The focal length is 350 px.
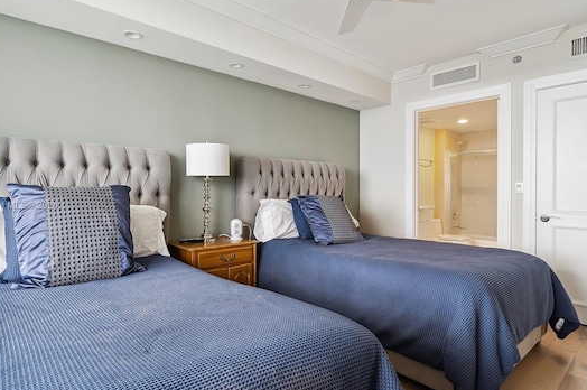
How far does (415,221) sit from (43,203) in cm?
369

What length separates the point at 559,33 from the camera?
319 cm

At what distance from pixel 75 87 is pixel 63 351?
2.03 metres

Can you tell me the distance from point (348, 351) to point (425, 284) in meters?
1.07

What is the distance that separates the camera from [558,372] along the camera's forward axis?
7.48 ft

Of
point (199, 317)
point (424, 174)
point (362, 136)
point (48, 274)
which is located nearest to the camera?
point (199, 317)

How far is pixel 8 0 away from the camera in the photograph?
1883mm

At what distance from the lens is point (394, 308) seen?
2.01 metres

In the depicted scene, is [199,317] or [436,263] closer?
[199,317]

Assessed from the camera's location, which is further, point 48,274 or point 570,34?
point 570,34

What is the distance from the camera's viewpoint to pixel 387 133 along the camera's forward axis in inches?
173

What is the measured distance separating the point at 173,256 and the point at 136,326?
173 cm

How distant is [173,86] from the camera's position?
284cm

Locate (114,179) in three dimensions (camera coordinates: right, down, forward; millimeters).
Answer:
(-1222, -102, 2337)

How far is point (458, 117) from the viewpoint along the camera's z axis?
5.82 meters

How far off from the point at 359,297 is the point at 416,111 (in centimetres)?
272

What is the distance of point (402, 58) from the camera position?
12.4ft

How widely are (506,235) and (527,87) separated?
1.38 m

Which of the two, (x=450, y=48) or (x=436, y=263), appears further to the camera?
(x=450, y=48)

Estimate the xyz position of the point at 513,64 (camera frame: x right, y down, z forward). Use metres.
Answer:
(2.07, -1.23, 3.49)

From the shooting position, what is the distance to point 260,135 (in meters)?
3.51

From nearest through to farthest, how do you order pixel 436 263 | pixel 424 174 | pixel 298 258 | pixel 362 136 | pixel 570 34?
pixel 436 263 < pixel 298 258 < pixel 570 34 < pixel 362 136 < pixel 424 174

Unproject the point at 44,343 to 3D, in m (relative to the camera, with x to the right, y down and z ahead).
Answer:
(-0.67, 0.40, 0.90)
